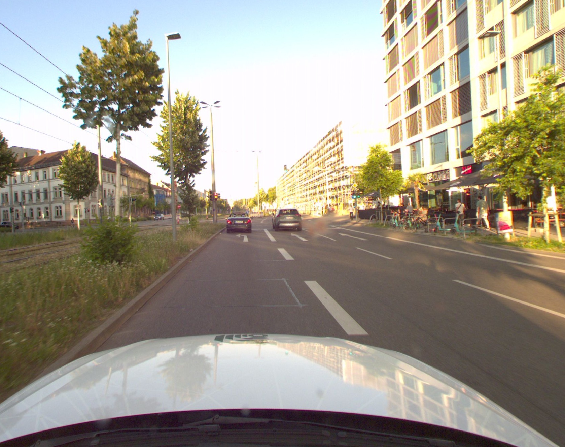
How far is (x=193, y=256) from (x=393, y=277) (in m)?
6.08

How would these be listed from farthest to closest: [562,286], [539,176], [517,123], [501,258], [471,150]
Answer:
1. [471,150]
2. [539,176]
3. [517,123]
4. [501,258]
5. [562,286]

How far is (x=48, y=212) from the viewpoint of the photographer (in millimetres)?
59179

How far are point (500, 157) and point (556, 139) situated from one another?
2.17 meters

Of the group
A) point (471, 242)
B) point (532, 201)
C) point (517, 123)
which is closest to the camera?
point (517, 123)

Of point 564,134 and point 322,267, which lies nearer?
point 322,267

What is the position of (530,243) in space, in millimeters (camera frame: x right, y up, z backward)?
(8764, -677, -13274)

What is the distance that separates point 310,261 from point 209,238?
764cm

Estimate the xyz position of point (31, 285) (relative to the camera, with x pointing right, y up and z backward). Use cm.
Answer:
(-407, -99, -479)

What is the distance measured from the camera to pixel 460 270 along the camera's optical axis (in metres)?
8.62

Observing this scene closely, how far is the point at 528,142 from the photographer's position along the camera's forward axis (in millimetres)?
13103

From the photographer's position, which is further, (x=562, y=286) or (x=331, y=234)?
(x=331, y=234)

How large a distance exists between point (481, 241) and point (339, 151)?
65.9 m

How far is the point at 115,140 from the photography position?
6.96 m

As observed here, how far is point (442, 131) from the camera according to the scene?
3404cm

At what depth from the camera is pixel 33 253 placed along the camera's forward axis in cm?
1185

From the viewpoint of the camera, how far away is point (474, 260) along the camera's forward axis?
10229mm

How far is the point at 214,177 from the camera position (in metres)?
32.7

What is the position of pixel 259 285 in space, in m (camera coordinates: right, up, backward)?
(-0.54, -1.28, -6.86)

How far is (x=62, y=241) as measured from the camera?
1754cm

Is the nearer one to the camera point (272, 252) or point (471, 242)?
point (272, 252)

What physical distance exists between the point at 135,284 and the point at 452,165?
33091 mm

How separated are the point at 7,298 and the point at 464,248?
13977 millimetres
